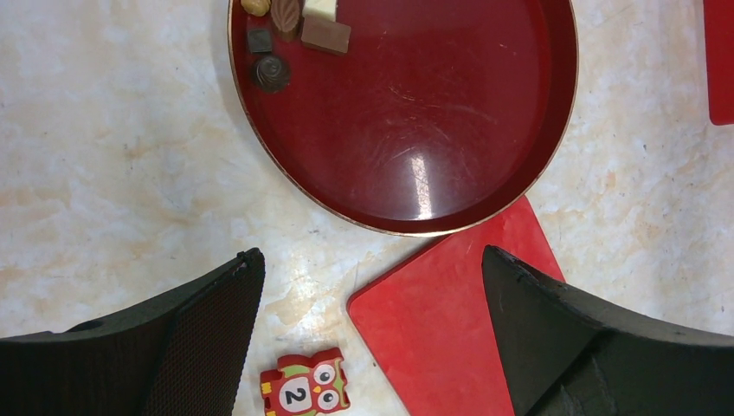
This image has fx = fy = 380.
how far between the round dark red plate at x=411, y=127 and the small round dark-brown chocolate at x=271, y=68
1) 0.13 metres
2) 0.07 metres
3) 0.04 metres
1
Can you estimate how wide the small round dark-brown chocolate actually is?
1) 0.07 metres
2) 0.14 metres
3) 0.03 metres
3
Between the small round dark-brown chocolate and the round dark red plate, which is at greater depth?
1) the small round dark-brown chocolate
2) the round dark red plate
2
